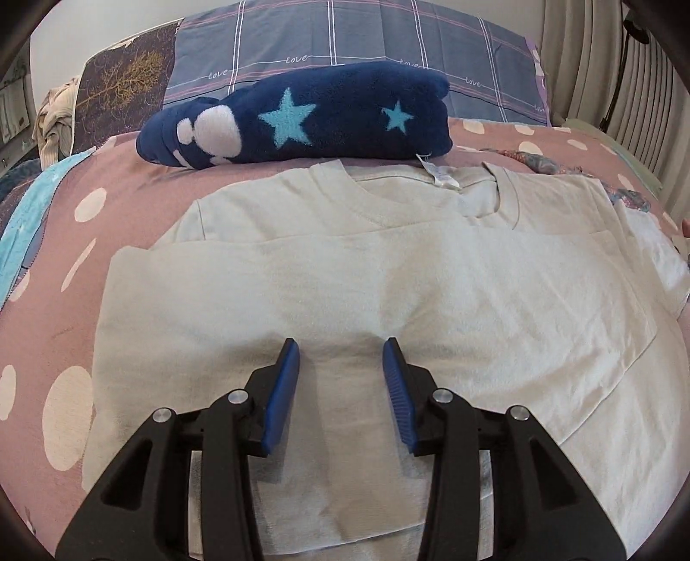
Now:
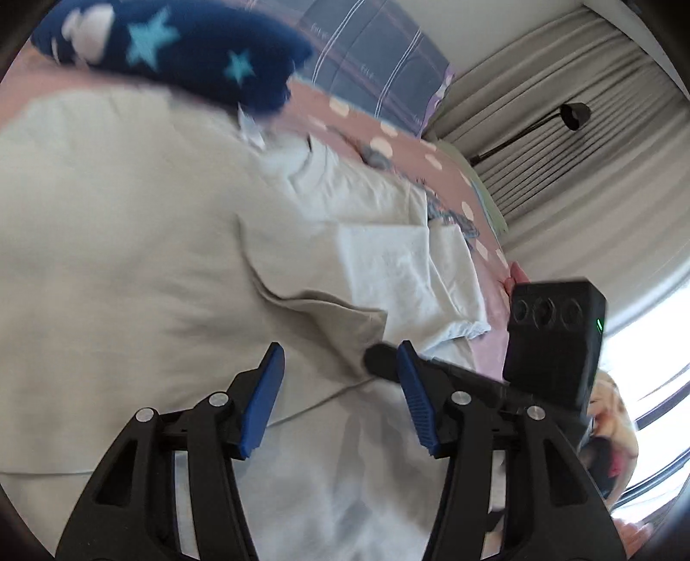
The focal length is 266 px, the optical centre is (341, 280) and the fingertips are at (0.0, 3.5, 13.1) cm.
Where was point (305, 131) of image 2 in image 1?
[474, 159]
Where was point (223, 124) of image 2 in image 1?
[414, 177]
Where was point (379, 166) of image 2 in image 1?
[551, 170]
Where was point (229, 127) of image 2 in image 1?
[422, 178]
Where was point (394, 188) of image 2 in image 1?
[574, 186]
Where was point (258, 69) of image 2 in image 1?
[419, 115]
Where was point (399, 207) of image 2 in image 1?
[587, 204]
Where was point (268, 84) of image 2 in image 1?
[434, 126]
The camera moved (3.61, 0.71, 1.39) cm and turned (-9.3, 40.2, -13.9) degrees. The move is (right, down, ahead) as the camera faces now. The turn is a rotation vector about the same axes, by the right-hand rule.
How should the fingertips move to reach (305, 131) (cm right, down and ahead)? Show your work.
Match in image 1: (474, 159)
Lens distortion: too large to triangulate
Estimated depth ≈ 26.4 cm
Right of the camera ≈ -4.1 cm
Down from the camera ≈ -16.8 cm
Offset = (right, down, depth) - fingertips = (-4.1, -16.8, 26.4) - (0.0, 3.5, 13.1) = (-4.1, -20.3, 13.3) cm
Between the fingers? no
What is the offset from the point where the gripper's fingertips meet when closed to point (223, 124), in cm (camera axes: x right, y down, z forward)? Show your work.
Match in image 1: (414, 177)
Lens distortion: too large to triangulate
Estimated depth ≈ 16.3 cm
Right of the camera ≈ -9.0 cm
Down from the camera ≈ -11.9 cm
Offset = (right, down, depth) - fingertips = (-9.0, -11.9, 16.3) - (0.0, 3.5, 13.1) = (-9.0, -15.4, 3.2) cm
Between the fingers? no
